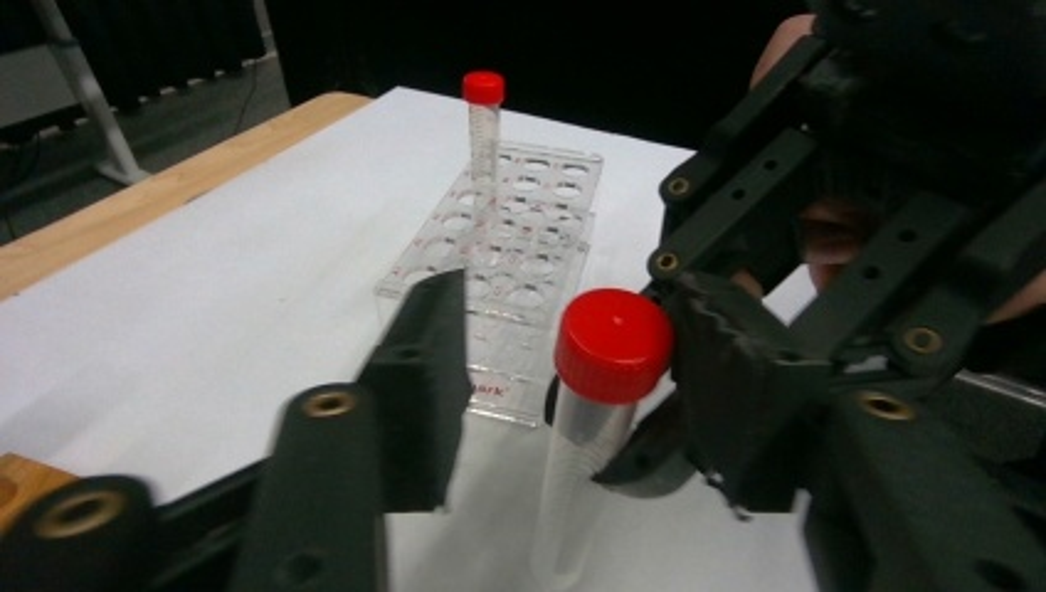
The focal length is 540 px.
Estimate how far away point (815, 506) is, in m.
0.069
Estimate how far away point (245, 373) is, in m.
0.286
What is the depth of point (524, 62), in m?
1.027
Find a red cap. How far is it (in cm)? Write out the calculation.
Pixel: (615, 326)
Edge pixels: (560, 335), (669, 357)
Apparent span = √((669 − 560)² + (357 − 335)²) = 111 px
True span ≈ 2.0 cm
Depth = focal length × true span / apparent span = 540 × 2.0 / 111 = 9.7 cm
